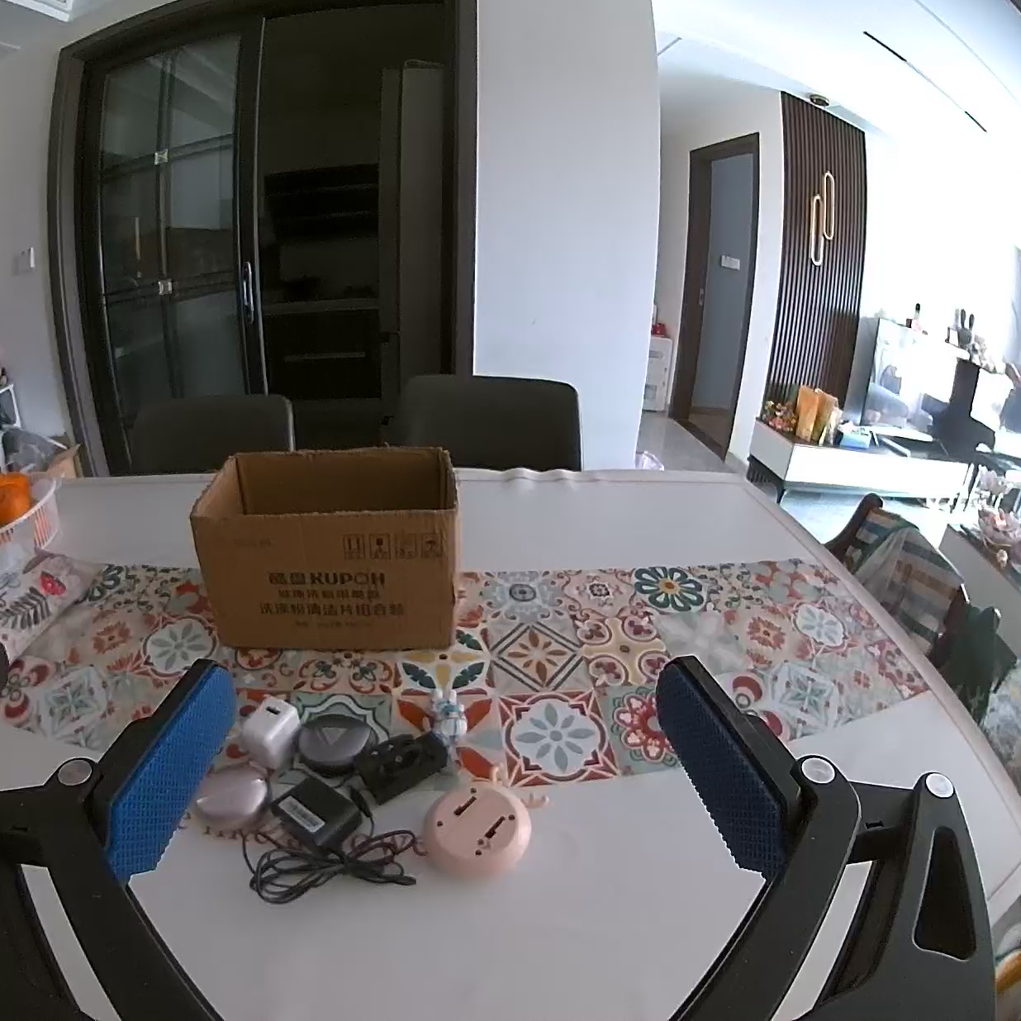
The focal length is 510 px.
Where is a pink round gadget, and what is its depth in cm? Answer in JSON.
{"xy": [479, 828], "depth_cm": 28.8}
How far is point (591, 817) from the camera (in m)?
0.322
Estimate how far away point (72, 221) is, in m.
1.315
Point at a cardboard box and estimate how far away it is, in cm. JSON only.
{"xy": [319, 548], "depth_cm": 42.1}
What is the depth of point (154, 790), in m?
0.069
